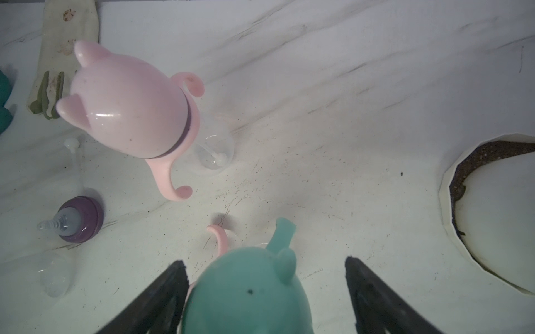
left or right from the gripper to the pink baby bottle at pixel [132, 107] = left
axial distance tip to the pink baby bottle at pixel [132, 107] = 58 millimeters
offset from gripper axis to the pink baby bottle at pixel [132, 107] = left by 85 millimeters, then up by 64 millimeters
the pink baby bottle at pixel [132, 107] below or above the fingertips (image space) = above
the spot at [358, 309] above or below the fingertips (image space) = below
